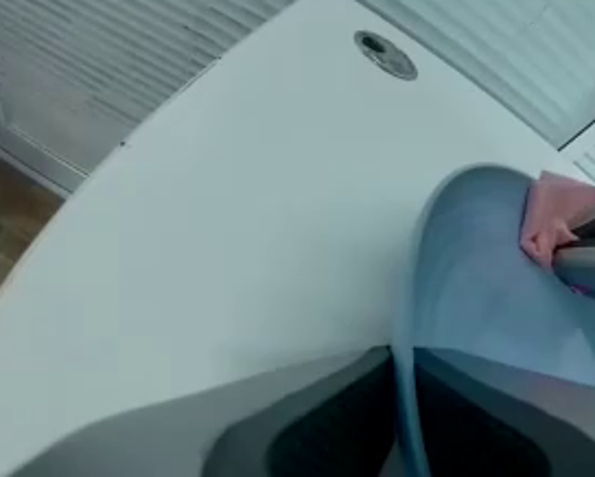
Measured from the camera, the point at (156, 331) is 10 centimeters away.
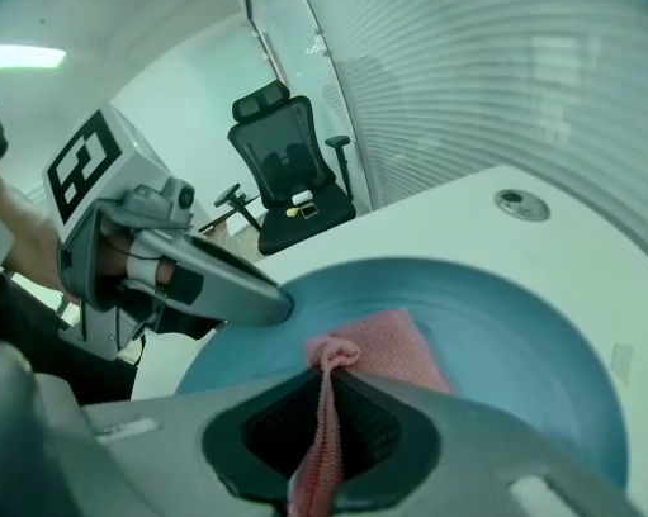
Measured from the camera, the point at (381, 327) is 12 centimeters away.
